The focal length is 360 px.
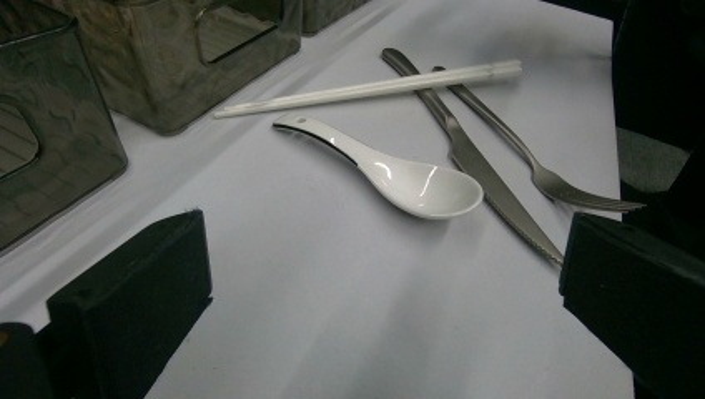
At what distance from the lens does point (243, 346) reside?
0.472 ft

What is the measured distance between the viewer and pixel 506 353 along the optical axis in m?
0.155

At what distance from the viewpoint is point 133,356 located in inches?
2.49

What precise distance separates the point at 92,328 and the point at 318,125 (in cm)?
17.9

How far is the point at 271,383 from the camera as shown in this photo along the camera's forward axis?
0.447 ft

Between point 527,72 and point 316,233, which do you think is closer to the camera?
point 316,233

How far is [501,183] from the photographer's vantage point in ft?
0.725

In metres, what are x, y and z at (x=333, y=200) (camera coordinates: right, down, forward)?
(-0.011, 0.000, 0.200)

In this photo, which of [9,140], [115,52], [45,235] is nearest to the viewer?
[9,140]

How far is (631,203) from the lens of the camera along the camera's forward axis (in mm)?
199

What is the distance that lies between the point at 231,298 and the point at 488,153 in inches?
7.26

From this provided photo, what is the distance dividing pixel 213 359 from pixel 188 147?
12.6 centimetres

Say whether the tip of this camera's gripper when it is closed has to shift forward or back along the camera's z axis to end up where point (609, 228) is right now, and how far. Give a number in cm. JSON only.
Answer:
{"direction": "back", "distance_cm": 4.3}

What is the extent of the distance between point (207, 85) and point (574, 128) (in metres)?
0.269

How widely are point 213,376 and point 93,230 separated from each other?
0.306 feet

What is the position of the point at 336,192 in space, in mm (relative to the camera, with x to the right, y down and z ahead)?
(-9, -4, 205)

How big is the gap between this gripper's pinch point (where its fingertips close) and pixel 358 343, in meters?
0.065

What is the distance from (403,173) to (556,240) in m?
0.093

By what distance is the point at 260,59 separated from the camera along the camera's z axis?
0.258 metres

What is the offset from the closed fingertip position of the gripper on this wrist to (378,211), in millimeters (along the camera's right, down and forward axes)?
(4, -1, 86)

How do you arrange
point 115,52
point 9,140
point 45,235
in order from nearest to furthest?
point 9,140 → point 45,235 → point 115,52

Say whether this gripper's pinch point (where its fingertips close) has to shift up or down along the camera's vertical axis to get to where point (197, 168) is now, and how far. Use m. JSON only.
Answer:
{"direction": "up", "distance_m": 0.025}

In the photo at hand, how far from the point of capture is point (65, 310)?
0.054 meters

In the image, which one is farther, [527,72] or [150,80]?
[527,72]

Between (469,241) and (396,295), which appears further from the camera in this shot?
(469,241)

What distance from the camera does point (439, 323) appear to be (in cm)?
16.1

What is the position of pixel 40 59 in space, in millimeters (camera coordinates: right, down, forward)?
(-119, -54, 137)
